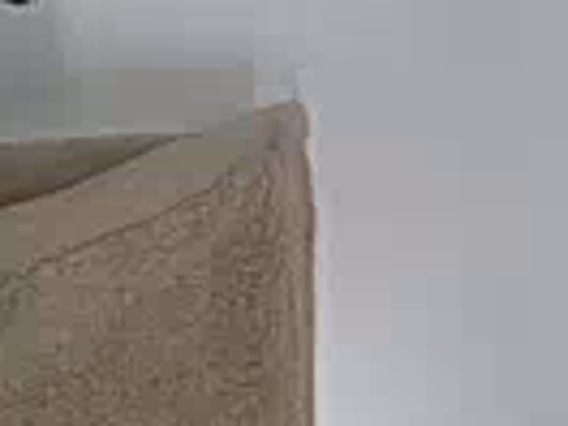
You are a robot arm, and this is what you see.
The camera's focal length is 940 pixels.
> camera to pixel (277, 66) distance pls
278 mm from the camera.
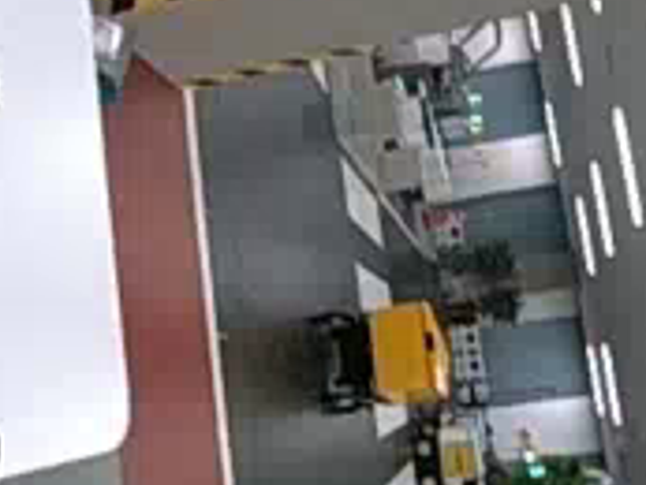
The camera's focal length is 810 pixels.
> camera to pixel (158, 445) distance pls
2593 mm from the camera.
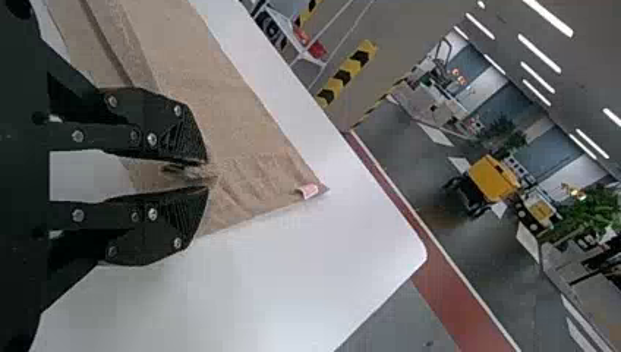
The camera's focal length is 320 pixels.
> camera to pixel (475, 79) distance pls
9125 mm from the camera.
